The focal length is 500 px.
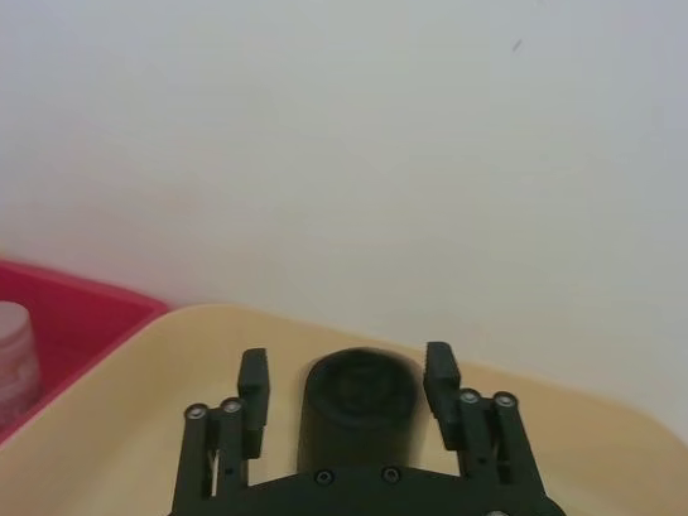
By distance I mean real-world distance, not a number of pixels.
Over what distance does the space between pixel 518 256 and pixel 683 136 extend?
10.4cm

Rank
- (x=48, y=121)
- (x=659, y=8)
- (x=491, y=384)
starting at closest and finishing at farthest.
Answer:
(x=659, y=8)
(x=491, y=384)
(x=48, y=121)

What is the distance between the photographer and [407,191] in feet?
1.019

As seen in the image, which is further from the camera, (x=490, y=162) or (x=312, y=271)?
(x=312, y=271)

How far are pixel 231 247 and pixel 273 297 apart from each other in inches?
1.88

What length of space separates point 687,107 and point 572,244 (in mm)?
89

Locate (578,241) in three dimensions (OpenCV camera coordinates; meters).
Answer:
(0.138, -0.010, 0.294)

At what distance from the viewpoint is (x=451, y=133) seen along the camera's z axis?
288 mm

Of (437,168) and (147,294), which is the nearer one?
(437,168)

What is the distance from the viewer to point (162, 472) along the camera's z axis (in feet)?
1.045

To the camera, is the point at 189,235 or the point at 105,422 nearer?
the point at 105,422

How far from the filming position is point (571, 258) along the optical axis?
0.299 m

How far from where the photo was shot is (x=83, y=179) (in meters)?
0.374

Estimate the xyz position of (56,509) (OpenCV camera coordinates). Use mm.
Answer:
(-165, 144, 277)

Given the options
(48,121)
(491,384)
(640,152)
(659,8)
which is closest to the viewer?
(659,8)

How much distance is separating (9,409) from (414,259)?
282 mm

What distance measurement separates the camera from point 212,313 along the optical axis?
36.6 centimetres

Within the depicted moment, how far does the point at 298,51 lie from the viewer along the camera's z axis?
29.3 cm

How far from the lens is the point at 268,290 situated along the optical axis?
1.212ft

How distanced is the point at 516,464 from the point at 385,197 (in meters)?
0.210

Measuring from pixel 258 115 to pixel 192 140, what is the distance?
54 millimetres

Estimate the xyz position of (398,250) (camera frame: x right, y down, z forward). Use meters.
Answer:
(0.036, -0.005, 0.329)

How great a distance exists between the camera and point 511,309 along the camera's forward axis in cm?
32.3
